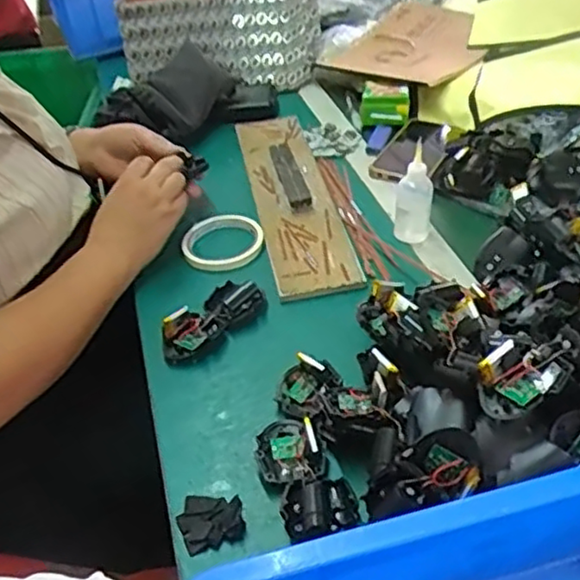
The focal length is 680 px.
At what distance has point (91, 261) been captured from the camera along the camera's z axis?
0.683 meters

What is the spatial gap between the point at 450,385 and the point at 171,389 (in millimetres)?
251

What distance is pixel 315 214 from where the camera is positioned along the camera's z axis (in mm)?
789

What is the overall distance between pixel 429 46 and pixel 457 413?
763 mm

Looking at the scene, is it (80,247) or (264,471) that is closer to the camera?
(264,471)

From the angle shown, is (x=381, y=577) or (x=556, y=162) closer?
(x=381, y=577)

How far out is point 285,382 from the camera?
0.589m

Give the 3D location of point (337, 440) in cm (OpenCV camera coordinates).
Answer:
(3.8, 12.1, 54.0)

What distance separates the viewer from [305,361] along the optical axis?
0.568m

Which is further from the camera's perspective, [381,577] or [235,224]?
[235,224]

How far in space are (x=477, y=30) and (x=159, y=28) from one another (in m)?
0.474

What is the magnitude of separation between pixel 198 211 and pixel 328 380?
339 mm

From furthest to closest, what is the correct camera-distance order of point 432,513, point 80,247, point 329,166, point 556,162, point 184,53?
point 184,53
point 329,166
point 556,162
point 80,247
point 432,513

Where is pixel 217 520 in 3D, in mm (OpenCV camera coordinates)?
(-53, 169, 493)

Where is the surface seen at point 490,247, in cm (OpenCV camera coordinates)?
(20.4, -4.3, 69.1)

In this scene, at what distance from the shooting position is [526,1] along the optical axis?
3.049 ft

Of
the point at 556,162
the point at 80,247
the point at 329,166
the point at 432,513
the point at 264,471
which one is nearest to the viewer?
the point at 432,513

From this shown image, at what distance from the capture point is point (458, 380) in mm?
484

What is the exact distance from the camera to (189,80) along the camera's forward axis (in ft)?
3.203

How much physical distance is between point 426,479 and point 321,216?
1.348 feet

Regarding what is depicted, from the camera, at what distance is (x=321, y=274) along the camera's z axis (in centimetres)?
70.4

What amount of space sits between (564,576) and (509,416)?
0.107m

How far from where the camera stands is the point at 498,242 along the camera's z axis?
0.692 meters
